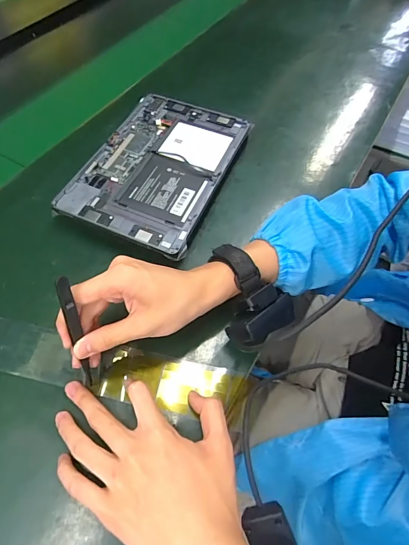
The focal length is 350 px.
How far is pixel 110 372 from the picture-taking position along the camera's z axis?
0.335m

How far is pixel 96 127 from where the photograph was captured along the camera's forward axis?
0.511 meters

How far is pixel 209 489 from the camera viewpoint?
0.856ft

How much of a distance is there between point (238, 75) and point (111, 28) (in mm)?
536

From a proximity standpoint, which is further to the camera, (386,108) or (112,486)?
(386,108)

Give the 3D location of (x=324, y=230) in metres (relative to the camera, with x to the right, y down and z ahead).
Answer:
(0.123, -0.045, 0.362)

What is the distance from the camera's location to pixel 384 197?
1.213 feet

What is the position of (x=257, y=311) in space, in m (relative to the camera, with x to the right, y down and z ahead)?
(0.048, 0.035, 0.324)

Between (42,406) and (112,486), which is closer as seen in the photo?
(112,486)

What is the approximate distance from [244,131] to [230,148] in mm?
40

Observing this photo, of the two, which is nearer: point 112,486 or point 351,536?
point 112,486

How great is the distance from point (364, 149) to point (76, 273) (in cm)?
43.7

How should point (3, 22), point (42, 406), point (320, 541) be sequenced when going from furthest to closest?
point (3, 22), point (320, 541), point (42, 406)

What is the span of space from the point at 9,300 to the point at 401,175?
0.443 m

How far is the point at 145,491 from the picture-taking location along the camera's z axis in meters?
0.253

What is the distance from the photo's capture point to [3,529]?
27.1 cm

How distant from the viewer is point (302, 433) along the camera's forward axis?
451mm

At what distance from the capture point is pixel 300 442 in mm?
447

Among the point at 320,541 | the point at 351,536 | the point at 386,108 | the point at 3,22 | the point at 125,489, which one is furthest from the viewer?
the point at 3,22

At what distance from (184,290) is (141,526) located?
17.2cm

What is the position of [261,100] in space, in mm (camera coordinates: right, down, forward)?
(94, -288, 566)

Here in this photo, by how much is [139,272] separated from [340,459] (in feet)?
1.054

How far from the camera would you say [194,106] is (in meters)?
0.506
